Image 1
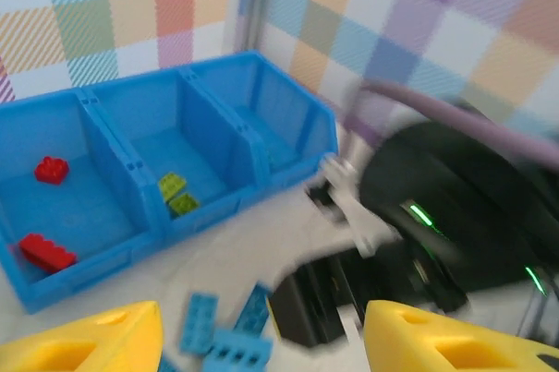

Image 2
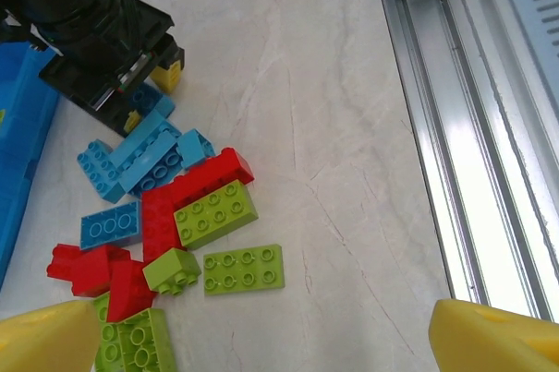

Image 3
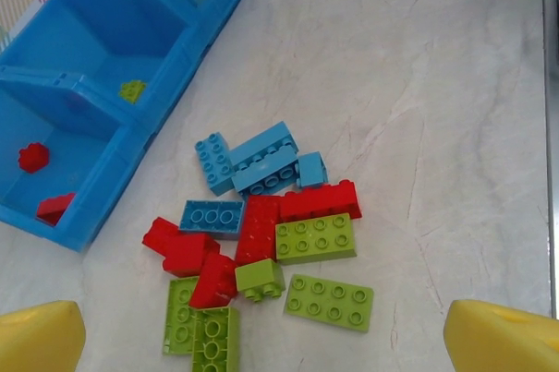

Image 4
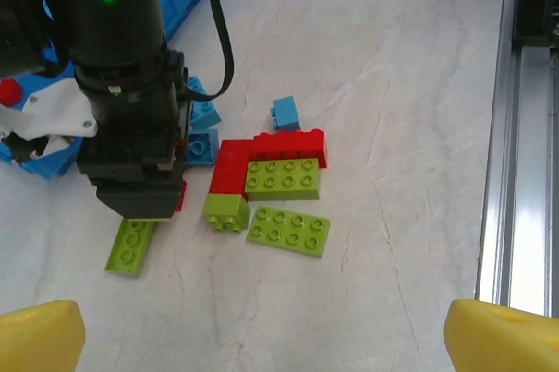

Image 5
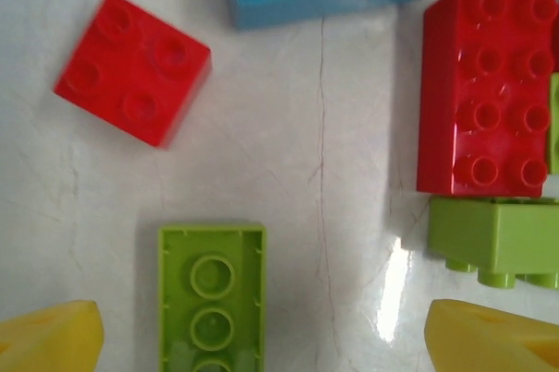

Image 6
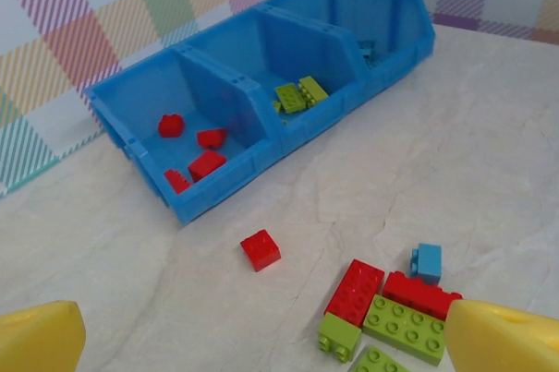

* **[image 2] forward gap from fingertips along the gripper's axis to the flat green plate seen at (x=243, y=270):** 15.1 centimeters.
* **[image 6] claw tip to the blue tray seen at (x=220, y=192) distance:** 34.0 centimeters.
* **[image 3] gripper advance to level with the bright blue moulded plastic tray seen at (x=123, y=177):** 30.3 centimeters.
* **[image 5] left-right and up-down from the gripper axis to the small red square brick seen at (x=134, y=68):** Left 3.4 centimeters, then up 5.8 centimeters.
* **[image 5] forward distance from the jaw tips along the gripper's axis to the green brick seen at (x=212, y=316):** 1.3 centimeters.
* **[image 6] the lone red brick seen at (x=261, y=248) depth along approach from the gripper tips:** 24.2 centimeters.
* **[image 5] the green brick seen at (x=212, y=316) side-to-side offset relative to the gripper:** Left 1.5 centimeters.
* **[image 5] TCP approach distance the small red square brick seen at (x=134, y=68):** 3.1 centimeters.
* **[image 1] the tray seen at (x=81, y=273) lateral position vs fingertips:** Left 18.6 centimeters.
